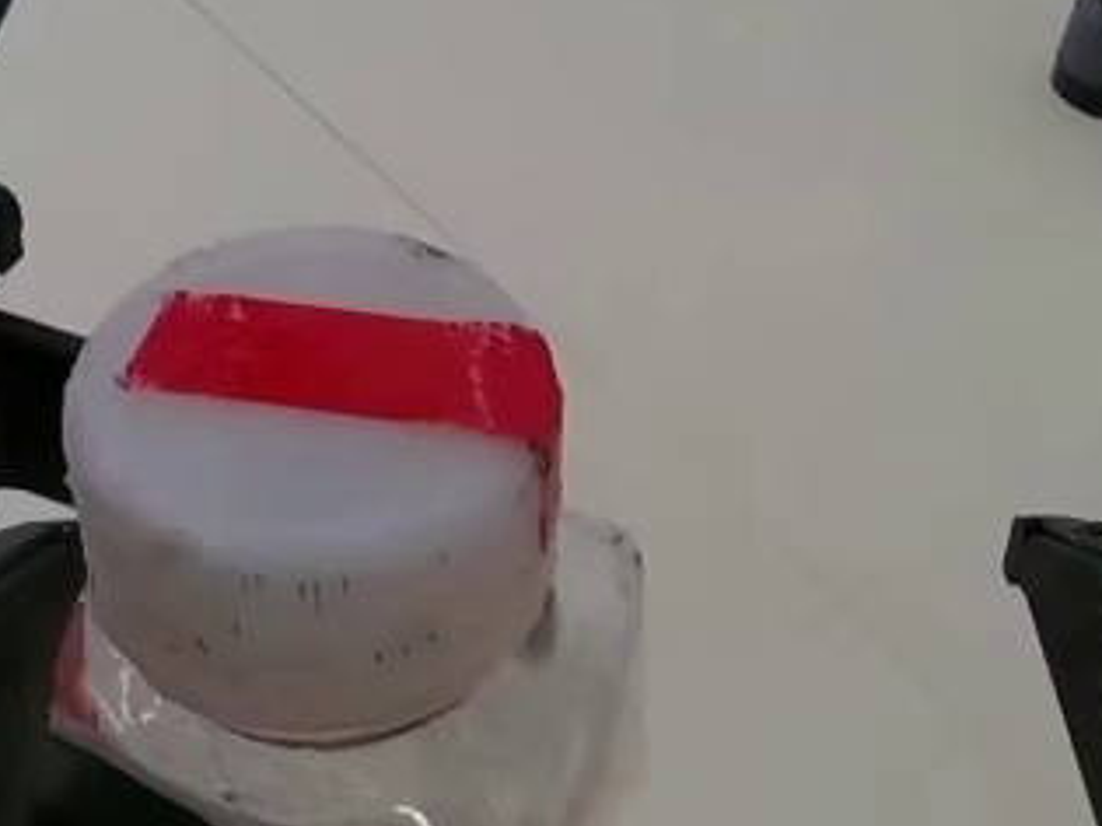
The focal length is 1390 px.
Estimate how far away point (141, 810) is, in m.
0.126
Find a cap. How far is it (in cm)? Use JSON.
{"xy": [313, 418], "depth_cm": 10.4}
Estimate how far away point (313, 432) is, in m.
0.103
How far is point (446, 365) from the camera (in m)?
0.107
